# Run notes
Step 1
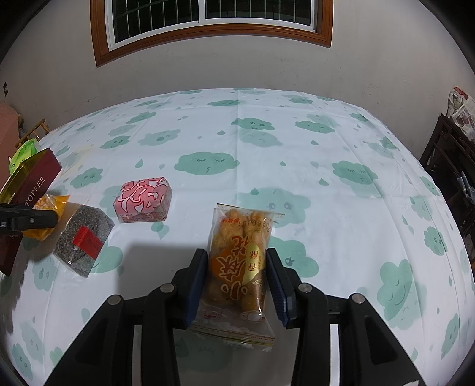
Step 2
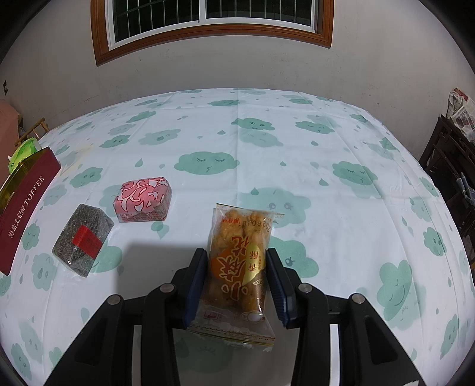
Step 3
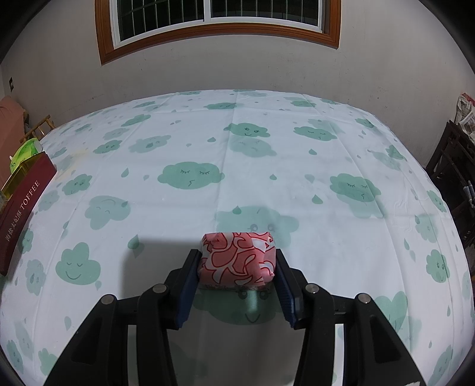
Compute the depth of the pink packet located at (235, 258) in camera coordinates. approximately 10.0 centimetres
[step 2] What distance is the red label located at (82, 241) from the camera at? approximately 10.5 centimetres
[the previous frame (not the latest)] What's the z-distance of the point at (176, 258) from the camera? approximately 12.7 centimetres
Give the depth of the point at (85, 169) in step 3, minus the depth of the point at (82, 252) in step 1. 10.5 centimetres
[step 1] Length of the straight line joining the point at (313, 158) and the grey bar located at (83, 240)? approximately 25.5 centimetres
